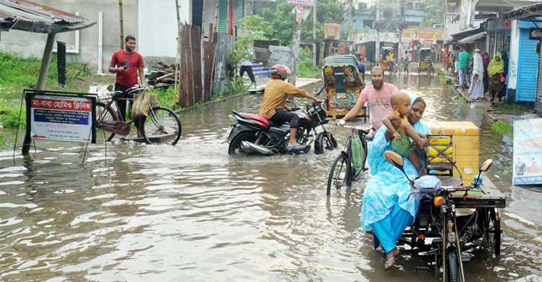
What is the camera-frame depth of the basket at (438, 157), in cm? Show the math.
Edge pixels: (440, 134), (440, 174)
Physical span across the line of sight ≈ 36.5 cm
Apparent span = 174 - 134 = 40 px
Focal length ≈ 670 px
Depth = focal length · physical span / apparent span = 670 · 36.5 / 40 = 611.4 cm
